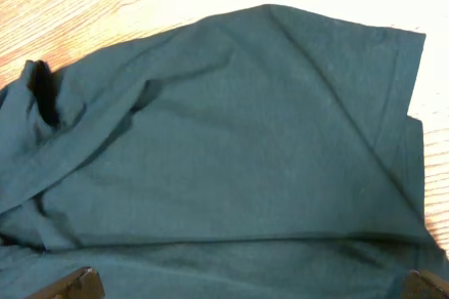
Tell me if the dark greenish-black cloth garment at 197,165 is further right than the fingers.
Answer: No.
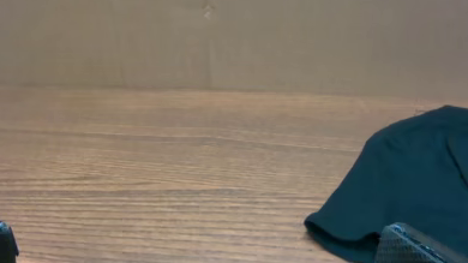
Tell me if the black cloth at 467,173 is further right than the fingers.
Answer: Yes.
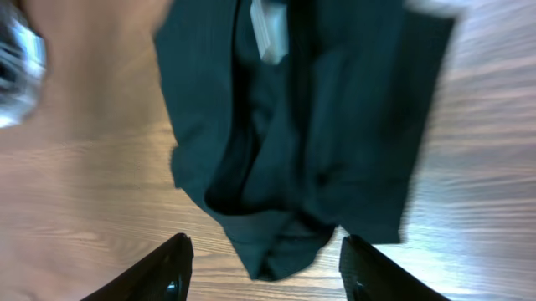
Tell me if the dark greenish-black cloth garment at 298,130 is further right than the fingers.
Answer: Yes.
